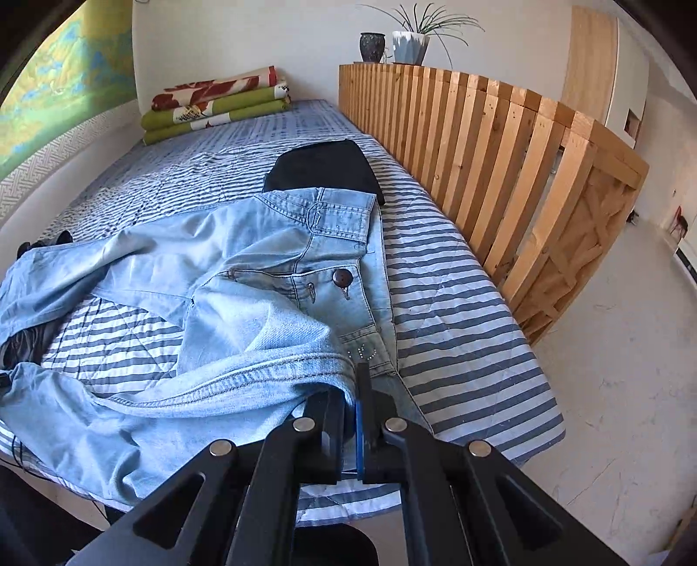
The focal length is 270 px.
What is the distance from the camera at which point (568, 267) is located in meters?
0.318

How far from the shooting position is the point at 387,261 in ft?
1.172

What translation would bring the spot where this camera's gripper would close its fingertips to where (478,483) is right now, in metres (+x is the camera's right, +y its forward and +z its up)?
(0.032, -0.079, -0.010)

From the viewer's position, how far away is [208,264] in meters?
0.336

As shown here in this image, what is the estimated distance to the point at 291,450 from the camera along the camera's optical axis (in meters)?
0.065

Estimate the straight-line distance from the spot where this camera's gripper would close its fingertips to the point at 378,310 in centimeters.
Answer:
16.8

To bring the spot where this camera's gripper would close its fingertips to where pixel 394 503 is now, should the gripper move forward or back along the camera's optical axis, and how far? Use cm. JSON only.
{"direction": "forward", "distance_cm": 3.9}

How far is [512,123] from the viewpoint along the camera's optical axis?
0.246m

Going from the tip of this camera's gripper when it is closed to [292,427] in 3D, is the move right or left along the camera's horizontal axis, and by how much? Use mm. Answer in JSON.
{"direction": "left", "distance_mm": 19}

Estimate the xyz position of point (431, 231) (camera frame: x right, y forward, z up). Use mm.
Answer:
(130, 404, 111)

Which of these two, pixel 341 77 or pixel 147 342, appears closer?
pixel 147 342

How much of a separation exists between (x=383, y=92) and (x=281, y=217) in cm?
58.1

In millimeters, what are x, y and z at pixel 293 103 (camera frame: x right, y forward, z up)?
(-355, 1337, 1253)

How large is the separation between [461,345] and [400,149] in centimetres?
55.8

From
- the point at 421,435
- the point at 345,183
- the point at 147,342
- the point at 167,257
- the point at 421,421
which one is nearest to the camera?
the point at 421,435

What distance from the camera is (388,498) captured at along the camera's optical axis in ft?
0.561

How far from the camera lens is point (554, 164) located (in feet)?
0.717

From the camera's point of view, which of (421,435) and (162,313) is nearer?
(421,435)

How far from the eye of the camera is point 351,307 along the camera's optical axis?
11.45 inches

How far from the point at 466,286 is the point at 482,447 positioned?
0.298 metres

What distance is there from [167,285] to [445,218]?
0.456m

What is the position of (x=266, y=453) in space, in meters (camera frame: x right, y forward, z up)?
(-0.023, 0.062, -0.042)

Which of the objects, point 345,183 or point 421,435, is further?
point 345,183

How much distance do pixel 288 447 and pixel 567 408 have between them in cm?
96.5

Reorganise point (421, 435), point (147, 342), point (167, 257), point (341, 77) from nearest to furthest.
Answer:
point (421, 435), point (147, 342), point (167, 257), point (341, 77)

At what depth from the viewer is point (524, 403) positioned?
223 millimetres
